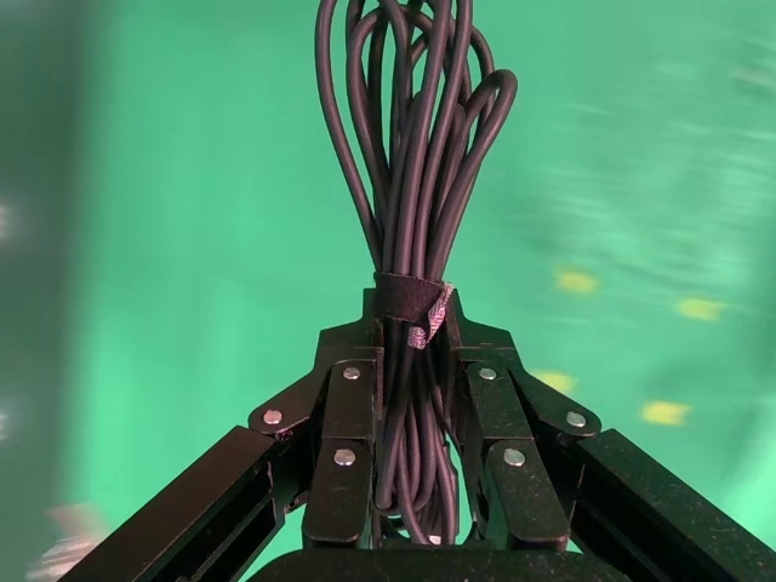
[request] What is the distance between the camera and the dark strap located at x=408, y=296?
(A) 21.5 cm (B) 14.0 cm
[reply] B
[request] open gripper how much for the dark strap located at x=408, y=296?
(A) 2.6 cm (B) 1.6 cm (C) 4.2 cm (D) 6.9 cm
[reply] B
